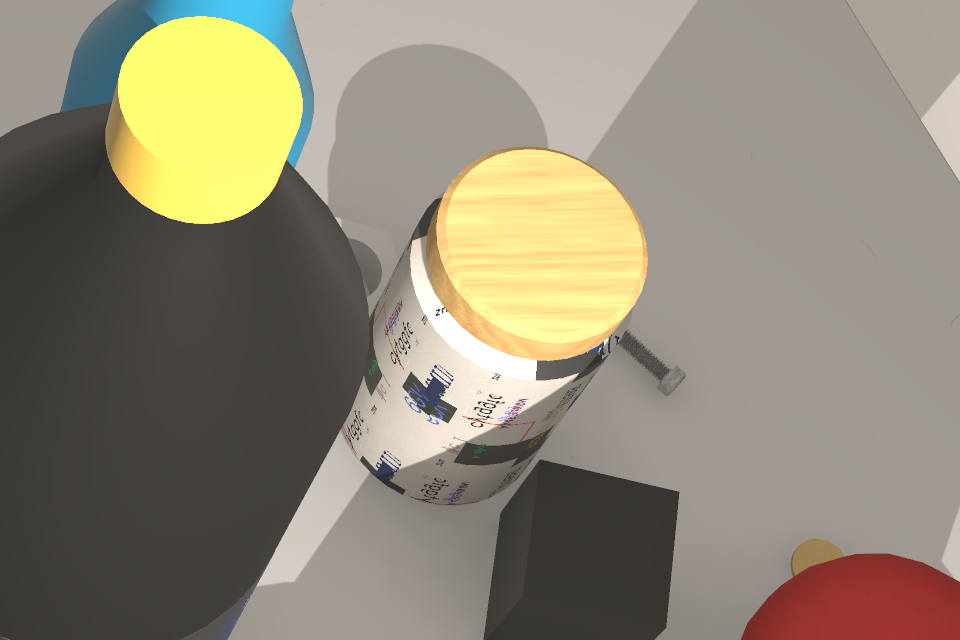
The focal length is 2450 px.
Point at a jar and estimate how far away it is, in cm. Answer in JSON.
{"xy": [495, 323], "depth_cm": 61.9}
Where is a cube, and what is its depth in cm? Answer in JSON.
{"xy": [582, 558], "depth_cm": 67.8}
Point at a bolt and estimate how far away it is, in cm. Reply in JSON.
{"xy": [653, 364], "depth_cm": 75.2}
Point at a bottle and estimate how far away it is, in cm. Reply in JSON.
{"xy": [165, 343], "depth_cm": 42.1}
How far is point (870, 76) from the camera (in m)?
0.830
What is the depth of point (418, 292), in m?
0.637
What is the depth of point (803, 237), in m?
0.795
